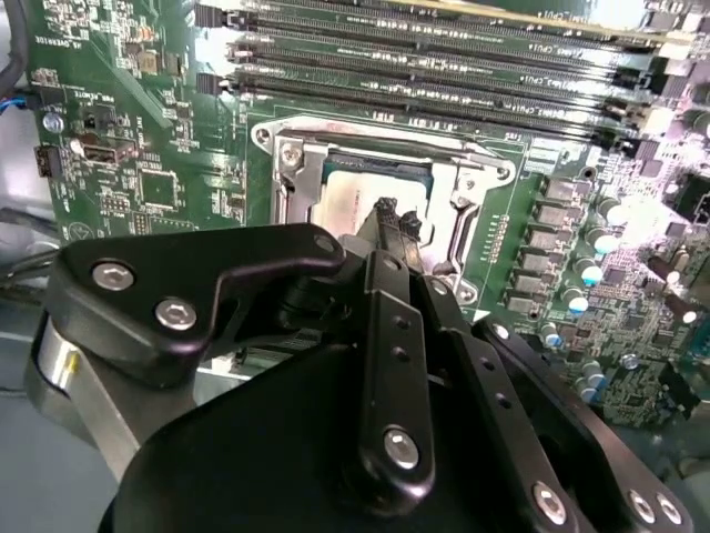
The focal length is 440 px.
[INFO] distance between the surface at (440,93) and the chip at (346,202): 2 inches
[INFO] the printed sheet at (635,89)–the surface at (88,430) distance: Printed sheet not found
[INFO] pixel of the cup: Not visible
